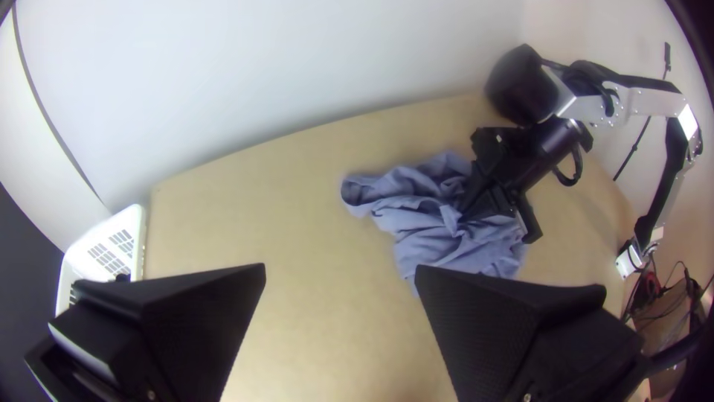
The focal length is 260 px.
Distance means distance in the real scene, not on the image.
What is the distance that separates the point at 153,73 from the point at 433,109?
2.571 ft

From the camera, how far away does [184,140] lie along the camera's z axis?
66.9 centimetres

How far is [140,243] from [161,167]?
0.397 metres

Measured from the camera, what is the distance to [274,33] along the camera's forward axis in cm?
54.6

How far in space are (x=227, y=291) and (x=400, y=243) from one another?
305mm

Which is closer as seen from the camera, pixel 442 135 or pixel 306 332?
pixel 306 332

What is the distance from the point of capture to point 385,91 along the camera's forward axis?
2.623 feet

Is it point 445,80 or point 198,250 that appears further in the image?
point 445,80

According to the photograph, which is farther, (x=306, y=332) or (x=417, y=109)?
(x=417, y=109)

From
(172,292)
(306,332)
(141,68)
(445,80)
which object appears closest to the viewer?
(172,292)

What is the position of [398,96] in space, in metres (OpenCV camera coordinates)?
(0.209, -0.386, 0.831)

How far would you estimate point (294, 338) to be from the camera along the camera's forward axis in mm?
311

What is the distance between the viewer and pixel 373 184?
1.366ft

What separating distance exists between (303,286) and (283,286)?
1.15 inches

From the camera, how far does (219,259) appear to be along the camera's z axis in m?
0.395

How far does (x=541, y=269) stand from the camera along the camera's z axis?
1.086 feet

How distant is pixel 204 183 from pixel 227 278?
518mm

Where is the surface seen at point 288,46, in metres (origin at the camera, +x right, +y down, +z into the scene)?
(-0.135, -0.431, 0.589)

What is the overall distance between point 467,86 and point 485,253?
0.884 meters

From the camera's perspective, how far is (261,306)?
342mm

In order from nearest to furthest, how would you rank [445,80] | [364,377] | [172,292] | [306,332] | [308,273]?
[172,292] < [364,377] < [306,332] < [308,273] < [445,80]

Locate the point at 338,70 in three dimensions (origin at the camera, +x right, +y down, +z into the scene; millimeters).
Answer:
(-1, -405, 692)

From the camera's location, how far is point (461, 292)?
0.237 ft
